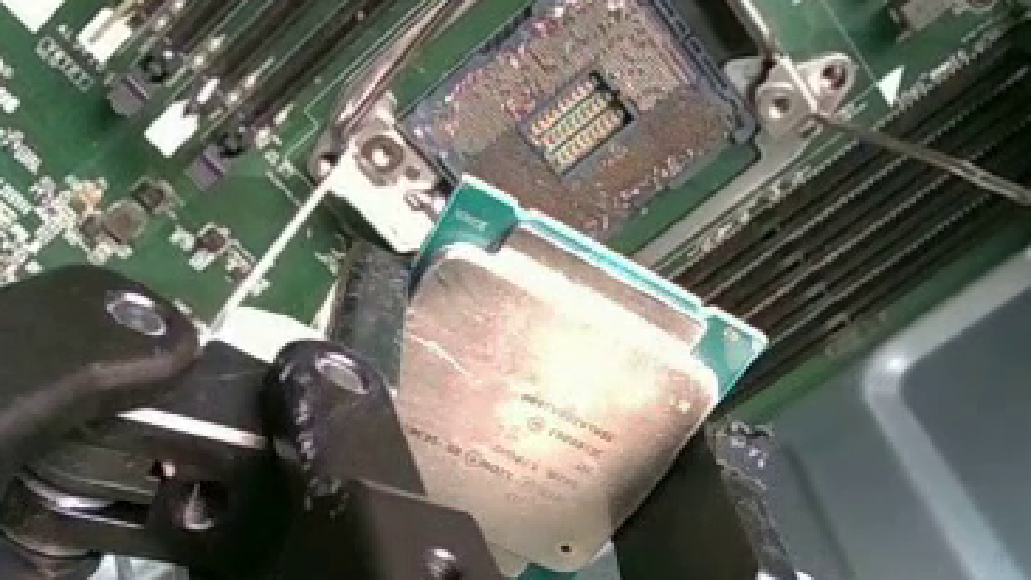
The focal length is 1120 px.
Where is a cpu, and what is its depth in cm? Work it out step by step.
Location: (550, 418)
Edge pixels: (403, 325), (662, 473)
Size in pixels = √((662 − 403)² + (473 − 325)²) = 298 px
Physical size ≈ 4.0 cm
Distance = focal length × physical size ÷ size in pixels = 1120 × 4.0 ÷ 298 = 15.0 cm
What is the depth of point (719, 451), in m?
0.145
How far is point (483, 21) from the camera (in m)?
0.228
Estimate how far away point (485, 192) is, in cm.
13.8
